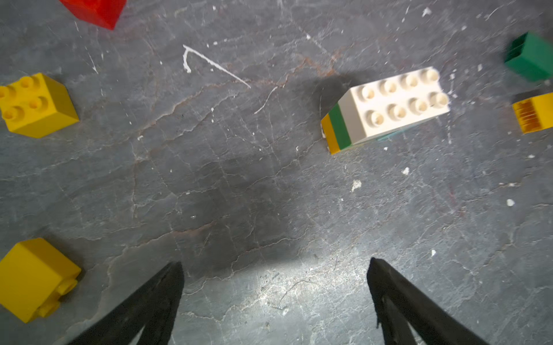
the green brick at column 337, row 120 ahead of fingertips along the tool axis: 84 millimeters
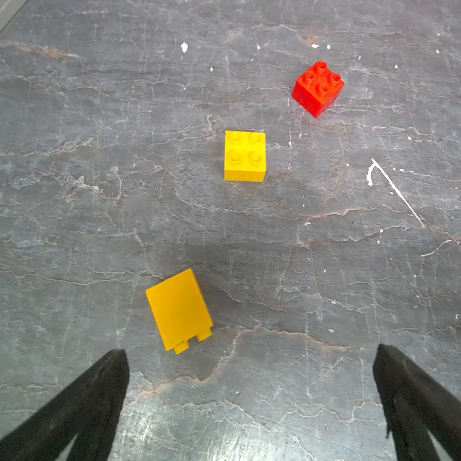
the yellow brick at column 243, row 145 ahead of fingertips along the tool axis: 141 millimeters
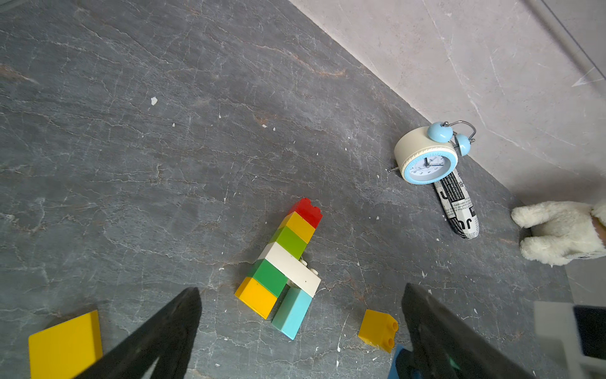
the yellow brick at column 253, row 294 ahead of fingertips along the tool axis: 69 millimeters
